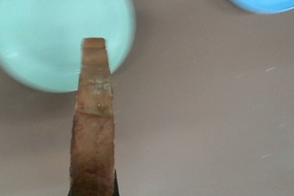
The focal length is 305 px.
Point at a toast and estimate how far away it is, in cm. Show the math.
Location: (94, 131)
Endpoints: (71, 146), (114, 146)
Size in pixels = 114 − 71 = 43 px
Physical size ≈ 1.7 cm
Distance from the camera = focal length × physical size ÷ size in pixels = 305 × 1.7 ÷ 43 = 12.1 cm
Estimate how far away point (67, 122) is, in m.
0.517
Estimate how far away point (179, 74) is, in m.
0.500
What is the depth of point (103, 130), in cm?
11.7
